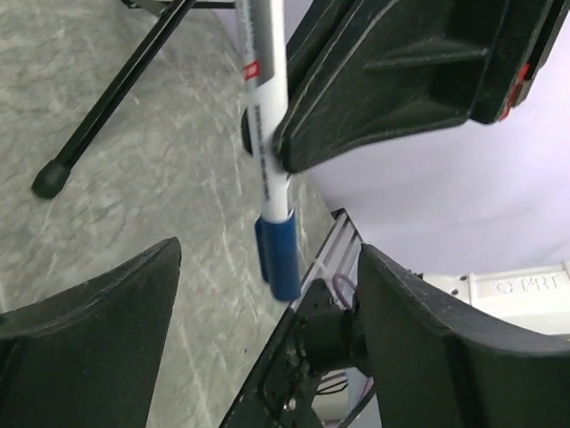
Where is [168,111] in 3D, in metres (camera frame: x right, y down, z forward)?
(-0.124, -0.109, 0.437)

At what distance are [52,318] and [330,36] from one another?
9.4 cm

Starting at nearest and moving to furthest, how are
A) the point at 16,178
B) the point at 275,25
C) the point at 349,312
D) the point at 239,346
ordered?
the point at 275,25
the point at 16,178
the point at 239,346
the point at 349,312

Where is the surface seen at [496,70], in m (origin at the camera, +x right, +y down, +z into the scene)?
(0.069, -0.046, 0.131)

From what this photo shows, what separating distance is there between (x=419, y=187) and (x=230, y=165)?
32.2 cm

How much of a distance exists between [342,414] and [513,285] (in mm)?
250

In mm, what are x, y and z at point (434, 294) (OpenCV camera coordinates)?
(36, 19, 98)

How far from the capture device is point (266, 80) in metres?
0.10

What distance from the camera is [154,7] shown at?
0.34 metres

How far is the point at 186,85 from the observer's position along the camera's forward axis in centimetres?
47.9

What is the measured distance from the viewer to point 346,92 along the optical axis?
0.11 meters

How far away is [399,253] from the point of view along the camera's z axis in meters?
0.72

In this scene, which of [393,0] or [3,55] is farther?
[3,55]

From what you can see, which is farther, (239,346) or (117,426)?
(239,346)

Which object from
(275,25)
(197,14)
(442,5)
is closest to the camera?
(275,25)

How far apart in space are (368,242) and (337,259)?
12.1cm

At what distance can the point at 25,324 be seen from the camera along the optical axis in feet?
0.24

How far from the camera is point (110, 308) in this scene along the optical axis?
8.9cm

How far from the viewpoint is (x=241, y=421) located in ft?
1.21

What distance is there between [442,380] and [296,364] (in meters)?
0.40

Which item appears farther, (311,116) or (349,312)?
(349,312)

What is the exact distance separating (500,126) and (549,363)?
0.61m

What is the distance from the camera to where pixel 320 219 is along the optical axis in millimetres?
644
